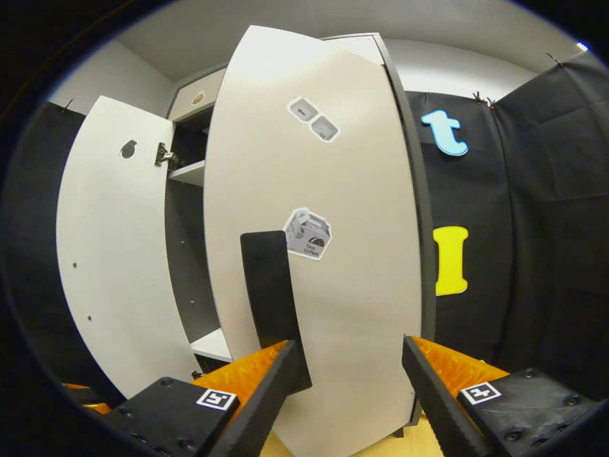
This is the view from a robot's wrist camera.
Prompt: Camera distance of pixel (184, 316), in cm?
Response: 45.6

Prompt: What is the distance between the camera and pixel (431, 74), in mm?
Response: 987

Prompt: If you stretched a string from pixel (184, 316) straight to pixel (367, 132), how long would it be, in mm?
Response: 561

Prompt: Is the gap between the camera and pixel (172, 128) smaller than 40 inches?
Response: yes

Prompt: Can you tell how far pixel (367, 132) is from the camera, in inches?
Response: 11.3

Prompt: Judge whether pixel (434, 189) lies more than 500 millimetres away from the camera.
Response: yes

